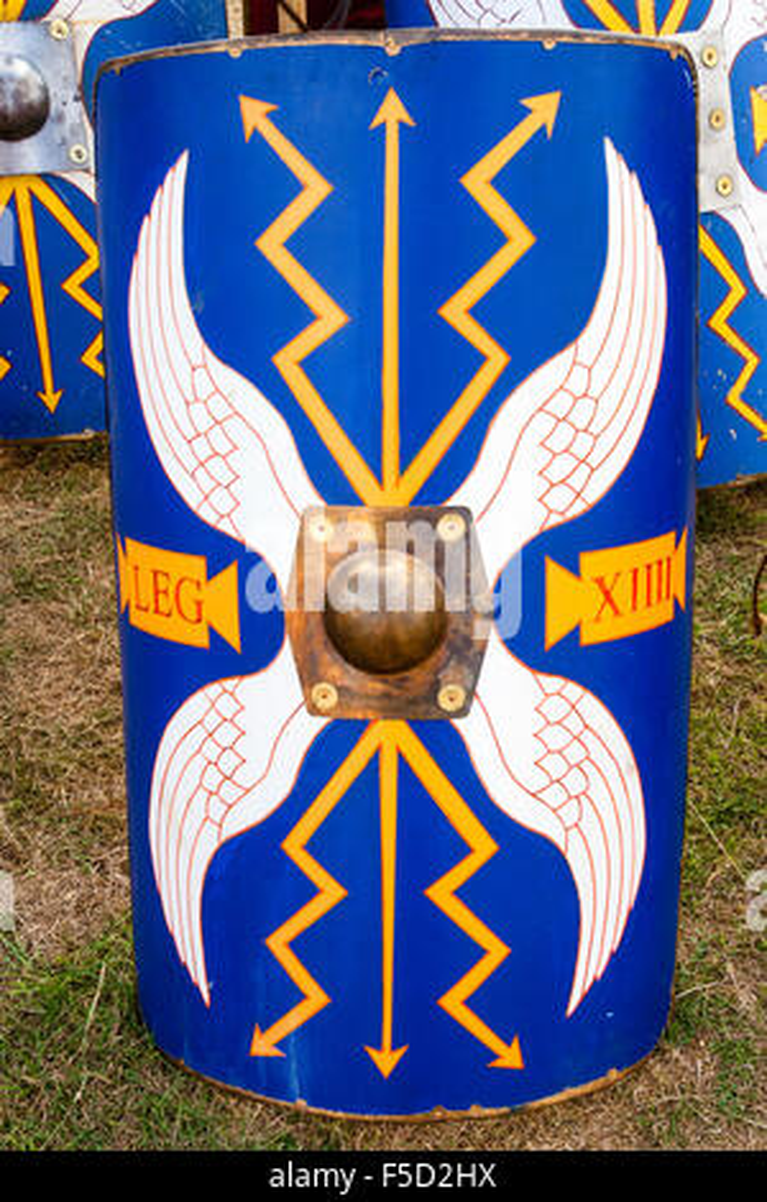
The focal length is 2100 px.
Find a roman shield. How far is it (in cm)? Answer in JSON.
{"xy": [366, 479], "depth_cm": 198.2}
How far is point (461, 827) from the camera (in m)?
2.046
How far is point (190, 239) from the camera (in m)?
2.000
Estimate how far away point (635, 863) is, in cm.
216.0
